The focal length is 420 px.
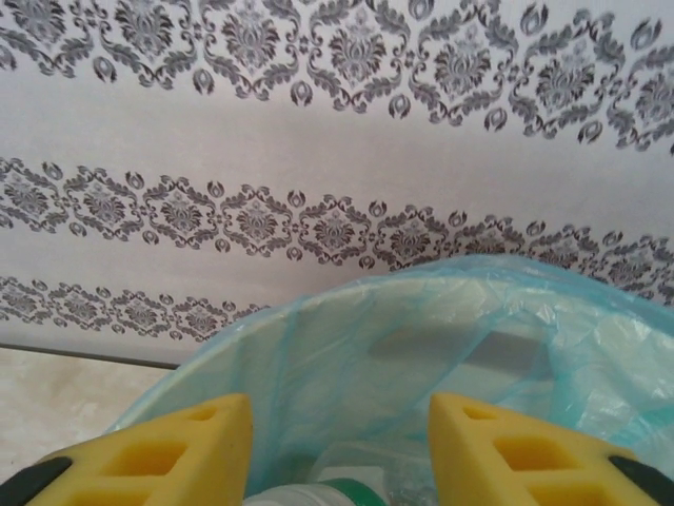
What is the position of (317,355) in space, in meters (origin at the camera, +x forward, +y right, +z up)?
(0.168, -0.008, -0.040)

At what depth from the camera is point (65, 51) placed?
23.9 centimetres

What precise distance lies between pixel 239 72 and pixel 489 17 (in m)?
0.141

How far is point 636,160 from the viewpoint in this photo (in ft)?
0.868

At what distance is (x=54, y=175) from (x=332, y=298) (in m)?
0.263

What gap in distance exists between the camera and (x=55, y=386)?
1.368 feet

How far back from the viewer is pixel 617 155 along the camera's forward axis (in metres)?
0.263

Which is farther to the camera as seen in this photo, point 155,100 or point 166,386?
point 155,100

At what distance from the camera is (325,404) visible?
0.194 m

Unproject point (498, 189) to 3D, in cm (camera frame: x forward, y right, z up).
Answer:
(28.6, 11.2, 4.7)

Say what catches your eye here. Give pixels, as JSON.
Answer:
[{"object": "green band", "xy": [353, 492]}]

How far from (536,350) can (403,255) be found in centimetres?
16.5

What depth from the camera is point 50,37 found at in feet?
0.770

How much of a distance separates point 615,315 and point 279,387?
0.438 feet

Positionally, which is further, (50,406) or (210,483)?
(50,406)

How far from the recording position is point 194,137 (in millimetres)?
274

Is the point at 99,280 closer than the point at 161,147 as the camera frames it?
No

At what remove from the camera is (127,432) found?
0.072 metres
